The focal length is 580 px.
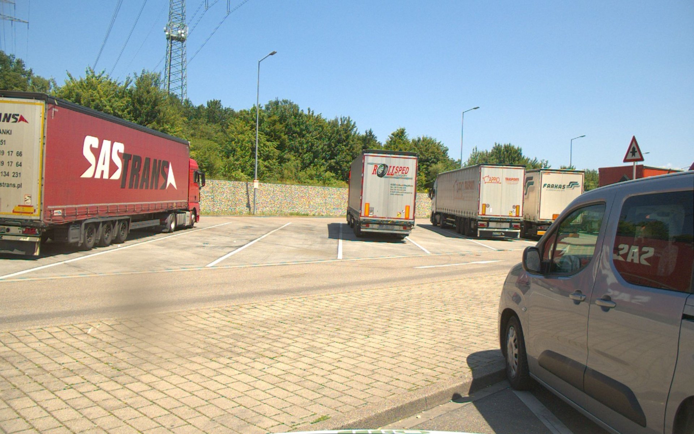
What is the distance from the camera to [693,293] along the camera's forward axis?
2.88 m

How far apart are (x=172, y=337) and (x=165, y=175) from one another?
62.4 feet

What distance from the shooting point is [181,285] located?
11.4 metres

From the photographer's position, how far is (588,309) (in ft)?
12.7

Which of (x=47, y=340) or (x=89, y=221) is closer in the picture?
(x=47, y=340)

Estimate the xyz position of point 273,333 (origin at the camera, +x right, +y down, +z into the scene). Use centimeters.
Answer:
(-91, 131, 668)

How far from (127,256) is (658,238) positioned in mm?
15663

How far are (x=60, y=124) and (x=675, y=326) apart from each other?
15767 millimetres

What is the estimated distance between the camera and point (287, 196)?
51392 millimetres

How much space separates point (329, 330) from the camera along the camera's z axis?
6.86m

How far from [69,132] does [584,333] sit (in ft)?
50.5

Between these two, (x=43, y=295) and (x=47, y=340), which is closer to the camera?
(x=47, y=340)

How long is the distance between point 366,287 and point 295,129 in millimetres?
46671

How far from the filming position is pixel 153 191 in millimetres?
22906

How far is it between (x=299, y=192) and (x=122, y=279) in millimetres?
40206

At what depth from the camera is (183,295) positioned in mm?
9975

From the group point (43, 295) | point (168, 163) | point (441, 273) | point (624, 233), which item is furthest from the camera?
point (168, 163)

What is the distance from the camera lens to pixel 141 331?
657 cm

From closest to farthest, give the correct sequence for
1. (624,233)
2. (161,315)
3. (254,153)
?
(624,233), (161,315), (254,153)

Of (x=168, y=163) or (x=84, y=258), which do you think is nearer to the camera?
(x=84, y=258)

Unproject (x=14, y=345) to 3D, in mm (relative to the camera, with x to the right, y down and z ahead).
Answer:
(-3312, 1228, 5720)

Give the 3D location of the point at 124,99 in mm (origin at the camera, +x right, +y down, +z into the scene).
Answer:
(-16691, -7932, 42701)

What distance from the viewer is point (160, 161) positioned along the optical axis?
23.7 meters
